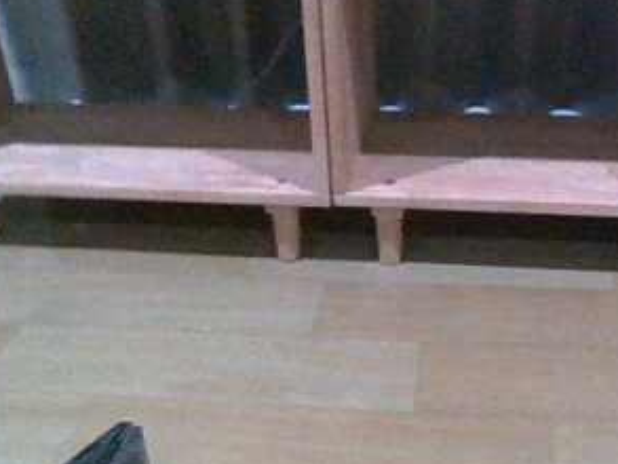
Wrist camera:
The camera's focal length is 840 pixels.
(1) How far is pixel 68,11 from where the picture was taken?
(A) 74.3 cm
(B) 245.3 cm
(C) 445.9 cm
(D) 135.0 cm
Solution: D
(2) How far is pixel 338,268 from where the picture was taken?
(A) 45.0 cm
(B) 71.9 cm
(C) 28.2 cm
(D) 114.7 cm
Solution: D
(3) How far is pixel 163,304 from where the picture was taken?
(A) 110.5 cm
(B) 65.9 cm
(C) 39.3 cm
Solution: A
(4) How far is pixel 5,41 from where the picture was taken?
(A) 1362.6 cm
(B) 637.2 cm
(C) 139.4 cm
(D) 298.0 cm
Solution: C
